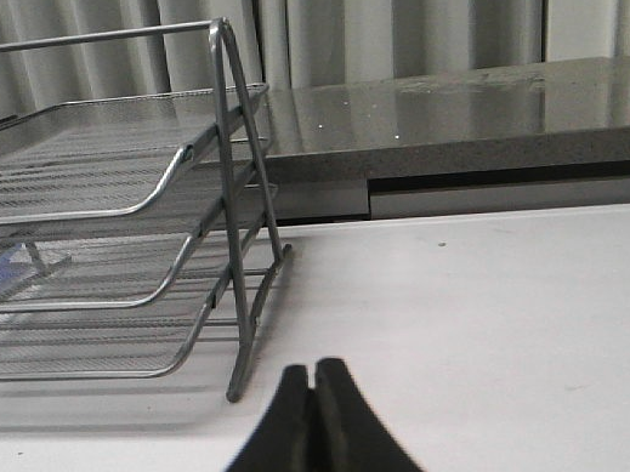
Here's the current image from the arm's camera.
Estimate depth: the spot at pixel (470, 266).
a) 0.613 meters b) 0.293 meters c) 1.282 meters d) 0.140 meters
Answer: a
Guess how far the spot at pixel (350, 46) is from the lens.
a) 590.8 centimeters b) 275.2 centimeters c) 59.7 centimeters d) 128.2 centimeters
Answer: d
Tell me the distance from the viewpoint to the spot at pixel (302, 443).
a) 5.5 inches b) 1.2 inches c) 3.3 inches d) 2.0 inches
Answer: c
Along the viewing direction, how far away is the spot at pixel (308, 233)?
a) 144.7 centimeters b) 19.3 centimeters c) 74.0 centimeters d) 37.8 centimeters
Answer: c
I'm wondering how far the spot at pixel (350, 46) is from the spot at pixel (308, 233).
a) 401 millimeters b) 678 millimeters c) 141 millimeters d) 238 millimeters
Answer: b
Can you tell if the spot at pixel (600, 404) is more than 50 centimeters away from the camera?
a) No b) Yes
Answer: a
